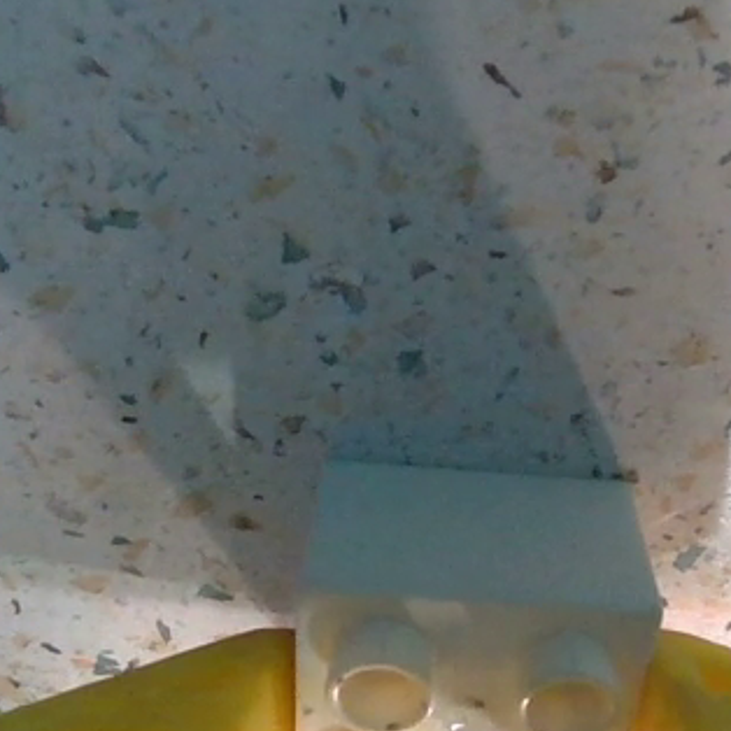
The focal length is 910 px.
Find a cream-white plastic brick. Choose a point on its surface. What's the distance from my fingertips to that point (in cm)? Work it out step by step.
Where the fingertips would meet: at (461, 678), depth ≈ 9.3 cm
Cream-white plastic brick: at (483, 608), depth ≈ 8.0 cm
Ahead = object depth - fingertip depth = 8.0 - 9.3 = -1.3 cm
Right of the fingertips ≈ 0.2 cm
Down from the fingertips ≈ -1.1 cm
Total distance = √(ahead² + right² + down²) = √((-1.3)² + 0.2² + (-1.1)²) = 1.7 cm
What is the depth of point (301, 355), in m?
0.087
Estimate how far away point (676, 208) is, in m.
0.080
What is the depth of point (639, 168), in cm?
7.8
